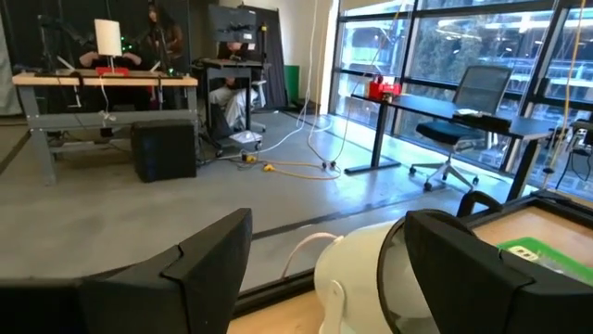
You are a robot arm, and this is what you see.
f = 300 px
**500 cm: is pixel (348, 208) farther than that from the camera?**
no

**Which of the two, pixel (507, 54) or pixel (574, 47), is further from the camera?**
pixel (507, 54)

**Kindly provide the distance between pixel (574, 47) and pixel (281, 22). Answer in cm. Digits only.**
396

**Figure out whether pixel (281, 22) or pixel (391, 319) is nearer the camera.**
pixel (391, 319)

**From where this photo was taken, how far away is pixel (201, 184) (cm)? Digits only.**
256

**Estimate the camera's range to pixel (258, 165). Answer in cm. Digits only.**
304

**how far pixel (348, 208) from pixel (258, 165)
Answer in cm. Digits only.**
111

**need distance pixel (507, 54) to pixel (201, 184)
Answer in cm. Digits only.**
326

